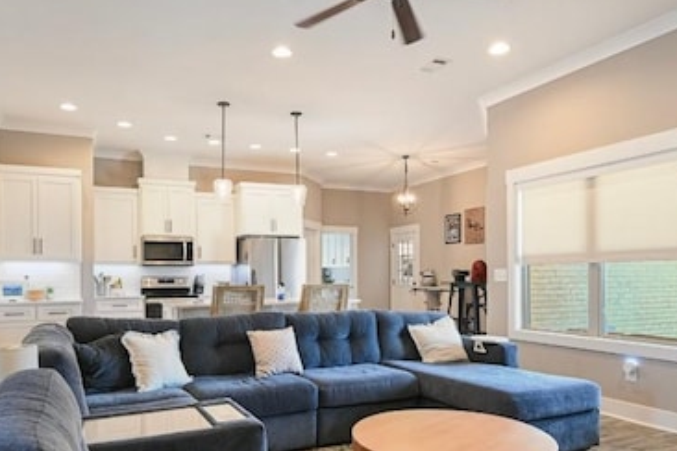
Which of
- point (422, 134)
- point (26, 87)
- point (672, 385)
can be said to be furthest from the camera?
point (422, 134)

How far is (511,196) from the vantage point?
5.41 metres

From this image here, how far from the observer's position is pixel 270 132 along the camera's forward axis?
22.3 feet

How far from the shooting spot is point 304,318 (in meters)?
4.18

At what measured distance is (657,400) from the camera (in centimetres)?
405

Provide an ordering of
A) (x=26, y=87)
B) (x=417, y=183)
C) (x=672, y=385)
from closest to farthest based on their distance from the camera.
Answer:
(x=672, y=385)
(x=26, y=87)
(x=417, y=183)

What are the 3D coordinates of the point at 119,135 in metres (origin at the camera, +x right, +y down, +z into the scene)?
(-2.71, -1.08, 6.82)

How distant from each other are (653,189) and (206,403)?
368cm

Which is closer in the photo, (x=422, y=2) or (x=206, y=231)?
(x=422, y=2)

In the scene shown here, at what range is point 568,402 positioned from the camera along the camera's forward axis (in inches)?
131

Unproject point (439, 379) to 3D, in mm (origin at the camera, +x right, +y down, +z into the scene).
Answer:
(688, 1067, 3690)

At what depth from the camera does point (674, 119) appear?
4106 millimetres

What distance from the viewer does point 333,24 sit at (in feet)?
13.2

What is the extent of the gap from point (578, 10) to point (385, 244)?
6570 mm

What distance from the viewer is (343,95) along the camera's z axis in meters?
5.55

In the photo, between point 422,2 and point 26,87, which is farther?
point 26,87

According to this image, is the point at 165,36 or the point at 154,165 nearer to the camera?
the point at 165,36

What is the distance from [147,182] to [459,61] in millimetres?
4462

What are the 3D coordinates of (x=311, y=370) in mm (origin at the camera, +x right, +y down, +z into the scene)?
(-200, 1078, 3944)

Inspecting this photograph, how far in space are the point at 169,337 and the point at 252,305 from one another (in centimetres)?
149

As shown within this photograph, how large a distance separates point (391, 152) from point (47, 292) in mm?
4856

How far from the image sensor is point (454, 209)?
29.1ft

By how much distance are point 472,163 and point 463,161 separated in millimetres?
163
